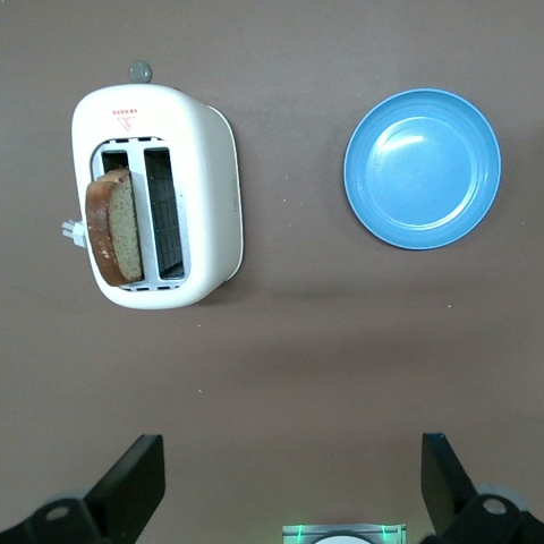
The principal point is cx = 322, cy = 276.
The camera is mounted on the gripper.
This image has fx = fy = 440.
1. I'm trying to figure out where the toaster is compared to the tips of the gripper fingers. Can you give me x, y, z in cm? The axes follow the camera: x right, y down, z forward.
[-15.3, -20.1, 24.7]
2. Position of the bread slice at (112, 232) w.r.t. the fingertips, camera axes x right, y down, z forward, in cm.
[-17.5, -10.1, 22.3]
